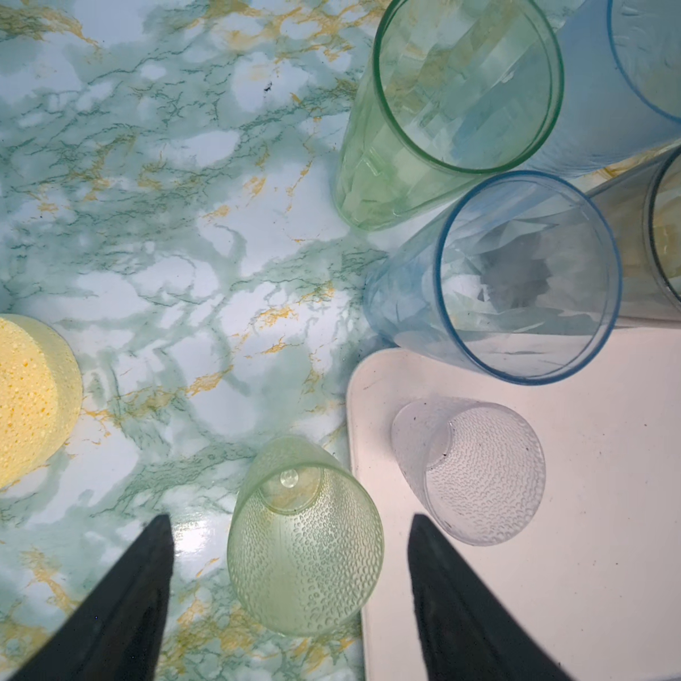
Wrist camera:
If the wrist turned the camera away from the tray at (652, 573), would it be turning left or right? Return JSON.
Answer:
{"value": "left"}
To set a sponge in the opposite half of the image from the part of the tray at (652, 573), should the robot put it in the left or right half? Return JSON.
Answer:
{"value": "left"}
